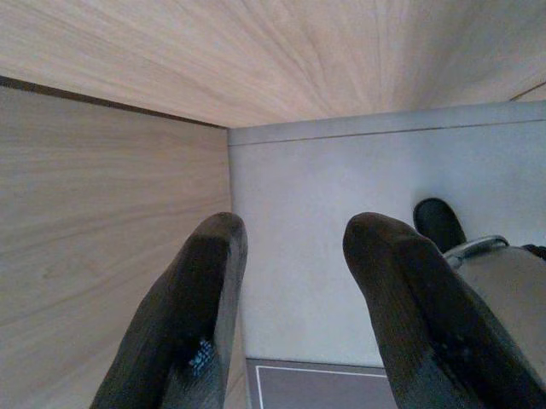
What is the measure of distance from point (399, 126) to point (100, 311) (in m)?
0.554

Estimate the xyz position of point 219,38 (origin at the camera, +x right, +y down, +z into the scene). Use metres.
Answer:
(-0.038, -0.113, 0.236)

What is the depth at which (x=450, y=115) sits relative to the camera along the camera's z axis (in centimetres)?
60.0

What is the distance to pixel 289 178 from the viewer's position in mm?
702

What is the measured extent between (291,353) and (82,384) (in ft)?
1.550

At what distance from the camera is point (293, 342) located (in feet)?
2.468

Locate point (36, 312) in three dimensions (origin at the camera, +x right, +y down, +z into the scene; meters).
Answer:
(-0.228, 0.104, 0.328)

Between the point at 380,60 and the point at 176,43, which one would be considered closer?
the point at 176,43

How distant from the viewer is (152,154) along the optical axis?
0.484 meters

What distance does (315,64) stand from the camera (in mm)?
305

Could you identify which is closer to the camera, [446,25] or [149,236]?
[446,25]

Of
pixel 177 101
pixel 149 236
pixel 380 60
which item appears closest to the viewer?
pixel 380 60

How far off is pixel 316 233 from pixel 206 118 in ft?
1.025

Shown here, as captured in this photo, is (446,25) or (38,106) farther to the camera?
(38,106)

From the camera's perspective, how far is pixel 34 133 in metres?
0.325

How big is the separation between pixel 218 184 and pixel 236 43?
17.62 inches

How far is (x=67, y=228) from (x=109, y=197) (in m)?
0.066

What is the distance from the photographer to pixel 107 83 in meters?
0.331

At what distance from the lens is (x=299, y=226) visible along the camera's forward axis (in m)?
0.710

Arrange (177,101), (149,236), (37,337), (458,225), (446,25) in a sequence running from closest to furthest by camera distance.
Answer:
(446,25) < (37,337) < (177,101) < (149,236) < (458,225)

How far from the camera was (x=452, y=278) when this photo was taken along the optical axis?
6.5cm

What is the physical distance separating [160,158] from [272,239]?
12.31 inches

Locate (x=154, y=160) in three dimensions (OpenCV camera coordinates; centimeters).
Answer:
(-17.1, -6.1, 49.0)
